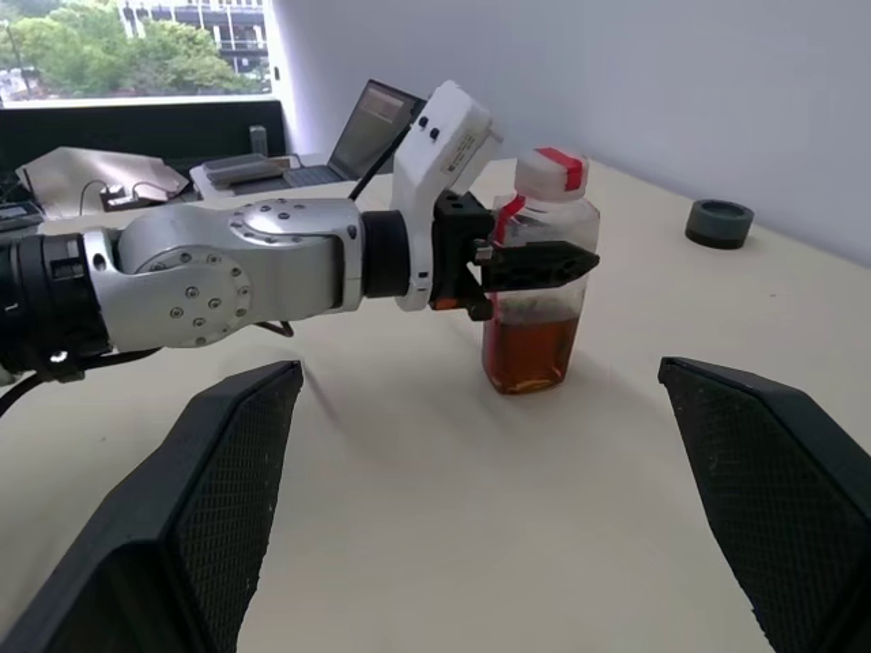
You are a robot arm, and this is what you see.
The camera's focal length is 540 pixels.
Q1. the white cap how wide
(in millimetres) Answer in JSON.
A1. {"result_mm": 43}

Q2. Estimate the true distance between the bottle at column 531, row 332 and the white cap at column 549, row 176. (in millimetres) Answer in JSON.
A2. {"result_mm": 100}

